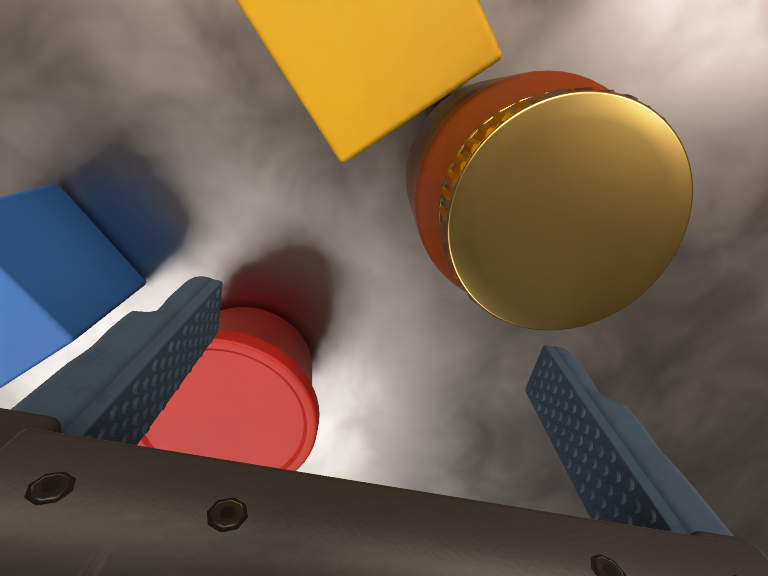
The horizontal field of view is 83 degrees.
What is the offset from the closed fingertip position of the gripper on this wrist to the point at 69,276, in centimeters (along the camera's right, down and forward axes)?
(-14.2, -2.3, 4.6)

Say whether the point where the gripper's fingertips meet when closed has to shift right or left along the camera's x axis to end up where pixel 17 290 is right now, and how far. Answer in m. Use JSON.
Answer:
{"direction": "left", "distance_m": 0.145}

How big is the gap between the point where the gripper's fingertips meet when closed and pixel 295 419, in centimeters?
9.0

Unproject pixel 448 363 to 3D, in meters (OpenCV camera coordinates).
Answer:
(0.039, 0.046, 0.266)

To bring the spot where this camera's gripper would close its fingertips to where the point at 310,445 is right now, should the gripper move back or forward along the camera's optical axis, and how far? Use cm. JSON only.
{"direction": "forward", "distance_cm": 6.7}

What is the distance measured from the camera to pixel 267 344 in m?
0.204

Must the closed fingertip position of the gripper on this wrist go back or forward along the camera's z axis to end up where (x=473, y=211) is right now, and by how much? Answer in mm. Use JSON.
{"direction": "back", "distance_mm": 24}

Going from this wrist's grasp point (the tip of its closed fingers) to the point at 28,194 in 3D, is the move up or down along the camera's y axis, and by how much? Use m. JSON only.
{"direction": "up", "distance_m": 0.060}

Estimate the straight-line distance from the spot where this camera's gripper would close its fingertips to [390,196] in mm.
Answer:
98

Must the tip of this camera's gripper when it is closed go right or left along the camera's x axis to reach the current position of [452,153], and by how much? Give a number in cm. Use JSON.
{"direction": "right", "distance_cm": 2.3}

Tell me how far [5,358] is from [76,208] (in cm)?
7.9

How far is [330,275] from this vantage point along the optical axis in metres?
0.242

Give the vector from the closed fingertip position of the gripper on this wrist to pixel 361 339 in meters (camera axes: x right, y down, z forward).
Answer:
(-0.013, 0.013, 0.107)

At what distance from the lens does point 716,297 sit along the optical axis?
25.0cm

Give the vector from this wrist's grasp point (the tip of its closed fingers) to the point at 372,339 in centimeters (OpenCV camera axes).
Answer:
(-0.6, 1.3, 10.7)

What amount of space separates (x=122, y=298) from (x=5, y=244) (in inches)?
2.08

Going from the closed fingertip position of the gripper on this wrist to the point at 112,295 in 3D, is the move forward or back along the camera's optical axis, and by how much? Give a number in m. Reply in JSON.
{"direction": "forward", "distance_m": 0.062}

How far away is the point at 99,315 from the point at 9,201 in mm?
60

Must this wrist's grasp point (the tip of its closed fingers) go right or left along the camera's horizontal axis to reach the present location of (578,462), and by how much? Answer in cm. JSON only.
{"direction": "right", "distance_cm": 5.4}

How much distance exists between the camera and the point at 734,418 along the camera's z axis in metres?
0.285
